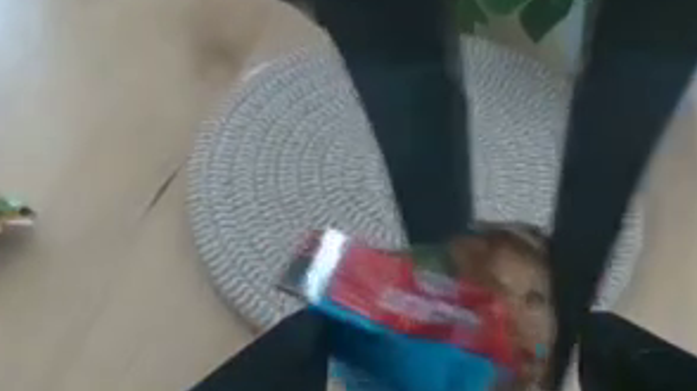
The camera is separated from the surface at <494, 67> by 38.7 cm.
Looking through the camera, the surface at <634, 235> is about 32.0 cm away.
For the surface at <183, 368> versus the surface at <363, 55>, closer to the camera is the surface at <363, 55>.
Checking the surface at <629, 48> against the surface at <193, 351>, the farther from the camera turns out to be the surface at <193, 351>.
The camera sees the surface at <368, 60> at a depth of 12.5 cm.
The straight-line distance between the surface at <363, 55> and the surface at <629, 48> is 4.1 cm.
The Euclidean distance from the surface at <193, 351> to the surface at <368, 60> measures 18.7 cm.
